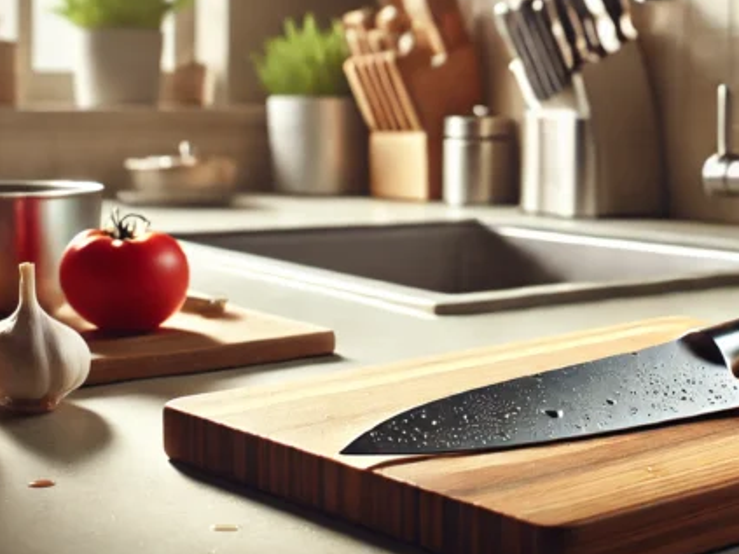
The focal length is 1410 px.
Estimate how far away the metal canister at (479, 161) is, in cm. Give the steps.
Edge pixels: (479, 105), (479, 206)
Physical size across the line of sight ≈ 16.1 cm
Size in pixels = 206 − 105 = 101 px
Depth = focal length × physical size ÷ size in pixels = 1410 × 16.1 ÷ 101 = 224.8 cm
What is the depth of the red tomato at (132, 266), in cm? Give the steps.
Edge pixels: (58, 274), (190, 274)
Physical size across the line of sight ≈ 8.5 cm
Size in pixels = 190 − 58 = 132 px
Depth = focal length × physical size ÷ size in pixels = 1410 × 8.5 ÷ 132 = 90.8 cm
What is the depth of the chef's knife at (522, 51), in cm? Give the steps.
Edge pixels: (498, 2), (540, 101)
Physical size across the line of sight ≈ 15.7 cm
Size in pixels = √((540 − 498)² + (101 − 2)²) = 108 px
Depth = focal length × physical size ÷ size in pixels = 1410 × 15.7 ÷ 108 = 205.0 cm
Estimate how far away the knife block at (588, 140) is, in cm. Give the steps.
Edge pixels: (629, 41), (629, 217)
Physical size across the line of sight ≈ 25.4 cm
Size in pixels = 217 − 41 = 176 px
Depth = focal length × physical size ÷ size in pixels = 1410 × 25.4 ÷ 176 = 203.5 cm
